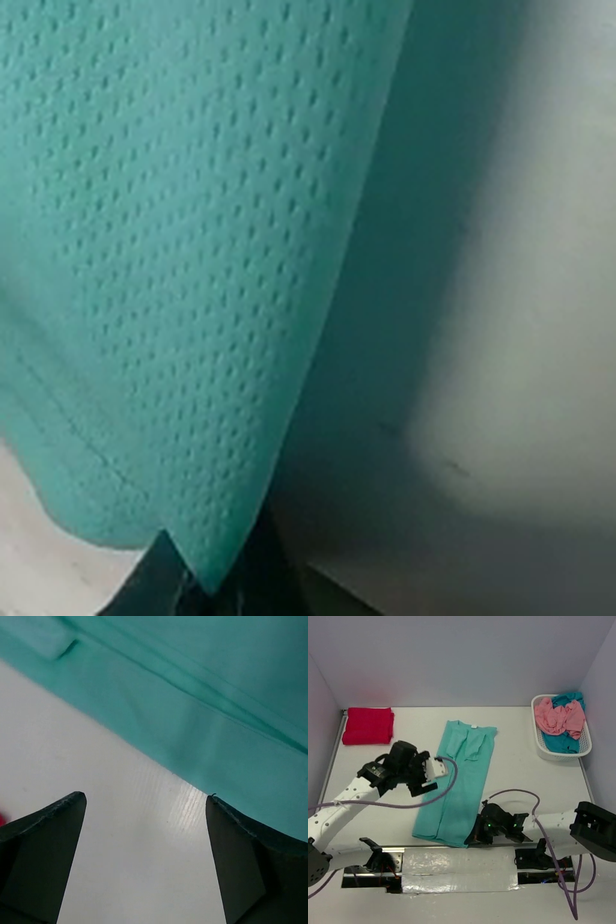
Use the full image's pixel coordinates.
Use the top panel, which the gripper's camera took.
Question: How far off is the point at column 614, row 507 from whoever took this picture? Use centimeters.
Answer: 9.8 centimeters

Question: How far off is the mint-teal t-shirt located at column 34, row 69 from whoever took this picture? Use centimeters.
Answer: 11.8 centimeters

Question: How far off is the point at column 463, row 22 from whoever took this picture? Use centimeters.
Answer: 8.2 centimeters

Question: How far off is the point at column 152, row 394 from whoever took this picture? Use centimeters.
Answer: 12.4 centimeters

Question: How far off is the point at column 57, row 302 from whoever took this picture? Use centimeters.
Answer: 13.3 centimeters

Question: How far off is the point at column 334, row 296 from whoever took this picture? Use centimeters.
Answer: 11.1 centimeters

